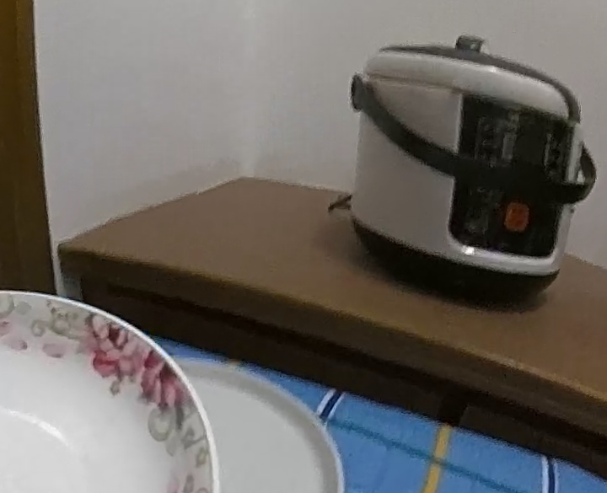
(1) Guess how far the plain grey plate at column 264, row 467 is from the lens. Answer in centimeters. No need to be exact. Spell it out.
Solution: Twenty-seven centimetres
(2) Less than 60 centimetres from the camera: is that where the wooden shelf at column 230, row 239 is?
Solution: Yes
